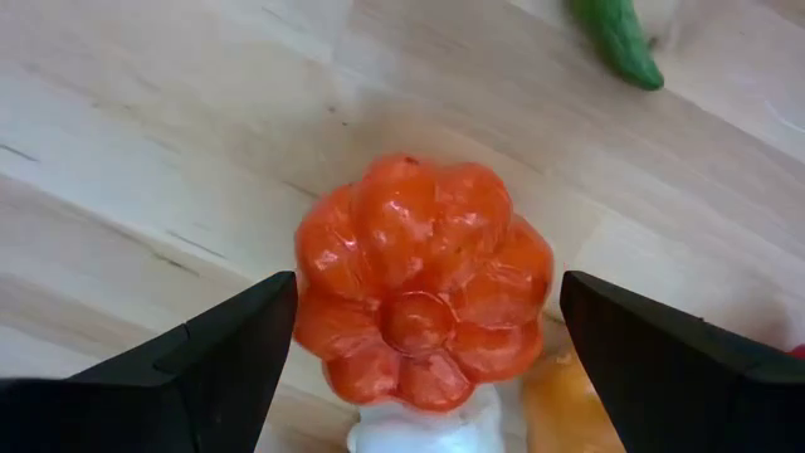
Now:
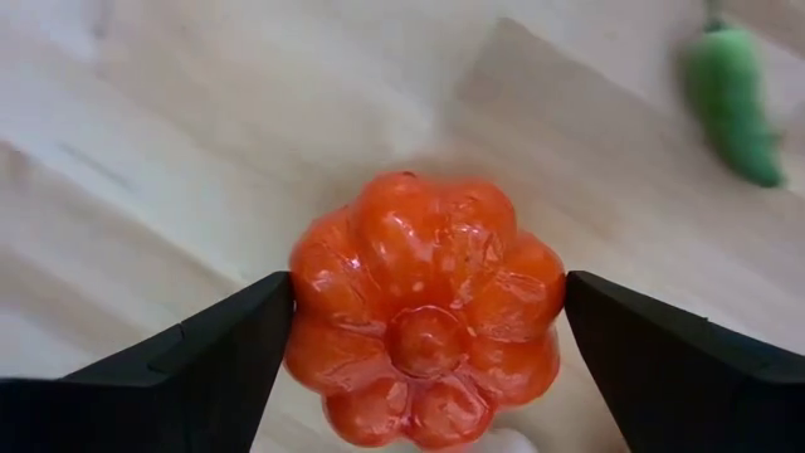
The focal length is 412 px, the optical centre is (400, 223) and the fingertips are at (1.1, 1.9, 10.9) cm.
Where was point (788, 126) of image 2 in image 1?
[663, 28]
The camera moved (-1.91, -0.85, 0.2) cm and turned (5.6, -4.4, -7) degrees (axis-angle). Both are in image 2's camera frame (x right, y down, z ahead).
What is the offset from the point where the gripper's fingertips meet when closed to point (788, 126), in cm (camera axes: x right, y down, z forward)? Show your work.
Match in image 1: (663, 28)
Lens distortion: small
Corrected for the turn = (663, 28) rotated by (-5.6, 4.4, 7) degrees = (719, 101)
Parallax in x = 719 − 788 = -69 px
Pixels from centre = 719 − 400 = 319 px
Depth = (focal length × move right − pixels from centre × move ahead) / parallax = (412 × (-1.91) − 319 × 0.2) / (-69) = (-786.92 − 63.8) / (-69) = -850.72 / (-69) = 12.3 cm
Right of the camera ≈ 11.8 cm
Down from the camera ≈ -2.9 cm
Offset = (right, down, depth) − fingertips = (11.8, -2.9, 12.3) − (1.1, 1.9, 10.9) = (10.7, -4.8, 1.4) cm
If I closed now, would that point be between the fingertips? no
